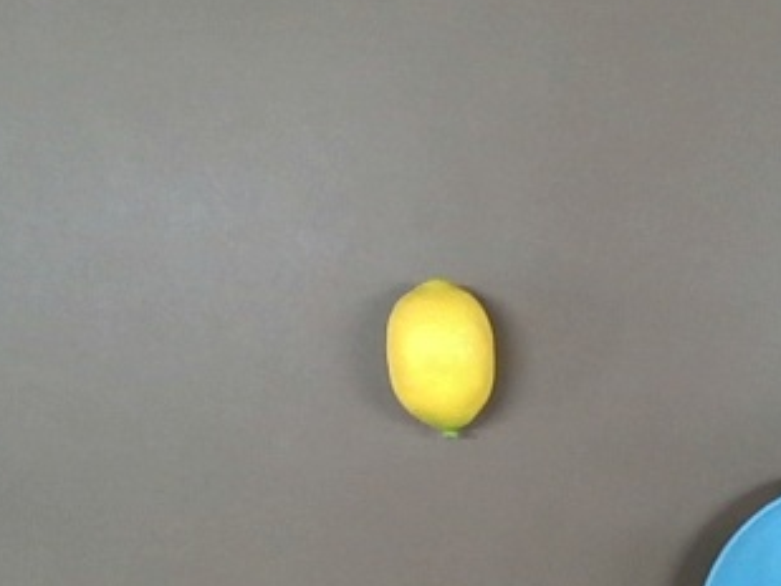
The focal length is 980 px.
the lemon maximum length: 3 inches.
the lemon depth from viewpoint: 22 inches.
